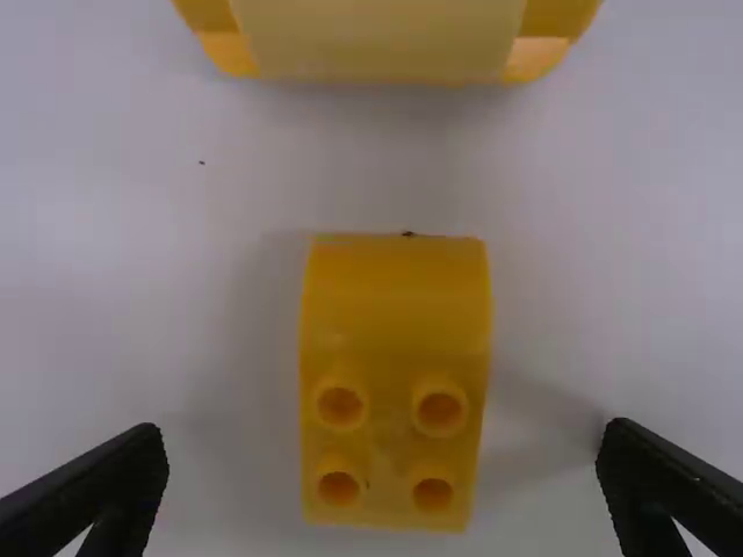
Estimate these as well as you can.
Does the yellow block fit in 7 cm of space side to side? Yep
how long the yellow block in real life 5.5 cm
